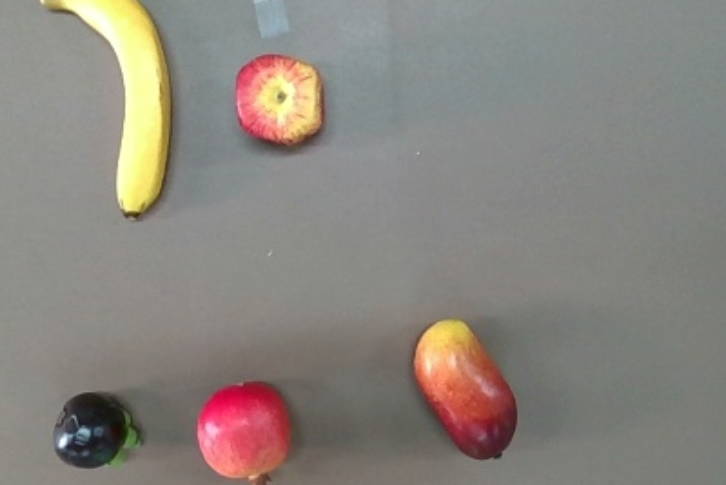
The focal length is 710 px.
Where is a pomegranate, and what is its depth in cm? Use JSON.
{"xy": [245, 425], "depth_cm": 55.7}
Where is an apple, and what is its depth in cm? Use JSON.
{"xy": [278, 86], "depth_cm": 50.9}
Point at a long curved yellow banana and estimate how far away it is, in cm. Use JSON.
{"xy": [97, 2], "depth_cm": 53.7}
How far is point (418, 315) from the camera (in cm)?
59.6
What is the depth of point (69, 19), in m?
0.564
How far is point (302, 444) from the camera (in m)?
0.620
